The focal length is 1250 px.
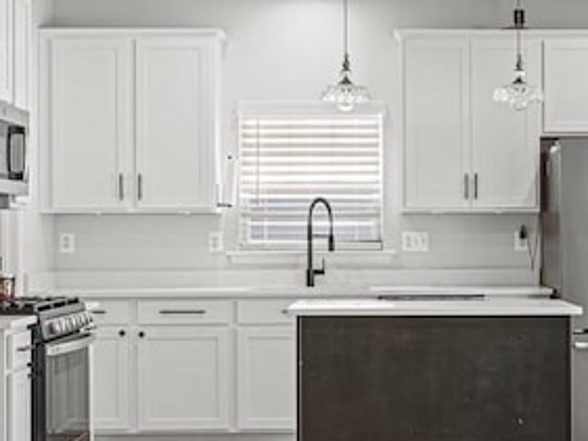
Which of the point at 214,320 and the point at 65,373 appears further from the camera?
the point at 214,320

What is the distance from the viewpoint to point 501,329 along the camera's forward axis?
16.8 ft

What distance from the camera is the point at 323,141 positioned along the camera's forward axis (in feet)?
24.6

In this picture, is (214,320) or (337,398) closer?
(337,398)

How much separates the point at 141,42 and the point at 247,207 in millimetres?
1143

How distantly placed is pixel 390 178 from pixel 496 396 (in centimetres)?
254

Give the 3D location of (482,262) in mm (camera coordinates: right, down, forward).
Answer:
(1124, 251, 7405)

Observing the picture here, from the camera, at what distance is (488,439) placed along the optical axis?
512 centimetres

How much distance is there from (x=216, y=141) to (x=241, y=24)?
2.54 feet

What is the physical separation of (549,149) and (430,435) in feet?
7.75

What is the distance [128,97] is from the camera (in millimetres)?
7250

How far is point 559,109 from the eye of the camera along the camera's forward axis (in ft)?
23.2

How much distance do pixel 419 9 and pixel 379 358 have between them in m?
2.97

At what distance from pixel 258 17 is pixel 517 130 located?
169 cm

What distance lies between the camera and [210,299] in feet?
22.6

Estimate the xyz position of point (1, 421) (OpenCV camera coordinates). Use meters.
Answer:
(-1.05, 0.73, 4.64)

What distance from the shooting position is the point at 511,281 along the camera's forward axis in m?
7.38

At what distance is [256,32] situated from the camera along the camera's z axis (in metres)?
7.50

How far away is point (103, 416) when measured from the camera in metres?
6.95

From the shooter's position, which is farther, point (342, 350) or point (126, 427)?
point (126, 427)

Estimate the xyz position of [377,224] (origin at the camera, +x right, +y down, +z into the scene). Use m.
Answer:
(0.50, 0.03, 7.46)
